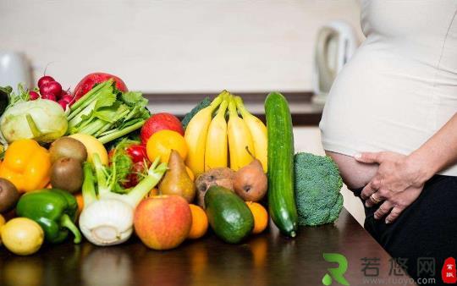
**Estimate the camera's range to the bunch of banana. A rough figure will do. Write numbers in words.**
one hundred thirty-eight centimetres

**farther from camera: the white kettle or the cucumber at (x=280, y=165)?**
the white kettle

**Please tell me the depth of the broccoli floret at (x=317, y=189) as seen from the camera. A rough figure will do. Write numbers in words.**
one hundred thirty centimetres

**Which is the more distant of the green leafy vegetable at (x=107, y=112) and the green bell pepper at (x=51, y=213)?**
the green leafy vegetable

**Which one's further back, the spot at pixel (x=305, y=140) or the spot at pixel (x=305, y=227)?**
the spot at pixel (x=305, y=140)

